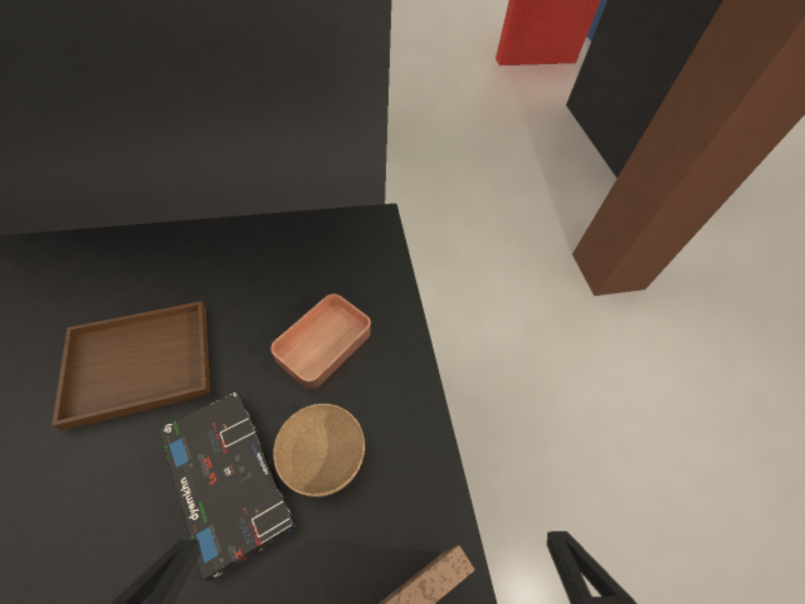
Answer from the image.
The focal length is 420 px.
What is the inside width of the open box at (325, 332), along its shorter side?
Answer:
Around 62mm.
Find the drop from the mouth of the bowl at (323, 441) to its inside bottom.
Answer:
Around 26mm.
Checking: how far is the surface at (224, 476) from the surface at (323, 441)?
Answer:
Around 93mm.
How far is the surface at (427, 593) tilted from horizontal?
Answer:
Around 0°.
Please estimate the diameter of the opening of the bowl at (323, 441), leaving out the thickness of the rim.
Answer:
Around 81mm.
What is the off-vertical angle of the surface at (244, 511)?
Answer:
Around 90°.
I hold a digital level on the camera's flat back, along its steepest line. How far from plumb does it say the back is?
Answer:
Around 55°.
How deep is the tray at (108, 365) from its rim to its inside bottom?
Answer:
Around 11mm.
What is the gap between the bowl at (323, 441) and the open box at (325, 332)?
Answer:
Around 31mm.
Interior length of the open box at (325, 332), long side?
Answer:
Around 98mm.
